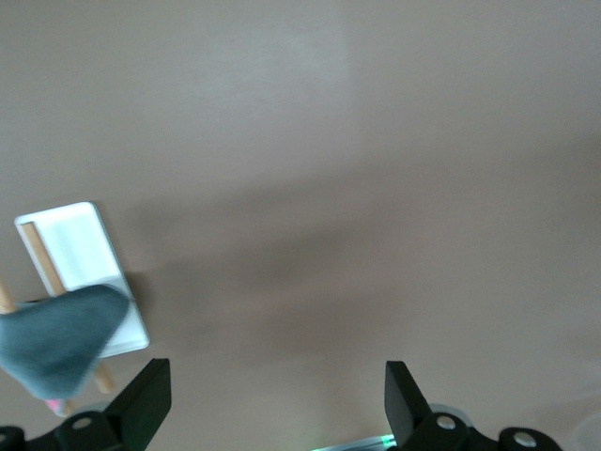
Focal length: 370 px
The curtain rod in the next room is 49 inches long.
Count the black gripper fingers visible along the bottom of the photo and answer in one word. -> Two
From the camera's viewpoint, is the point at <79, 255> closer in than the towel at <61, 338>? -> No.
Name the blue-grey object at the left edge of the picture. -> A draped piece of cloth
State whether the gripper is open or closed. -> The gripper is open.
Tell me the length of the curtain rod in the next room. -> The curtain rod is 49 inches long.
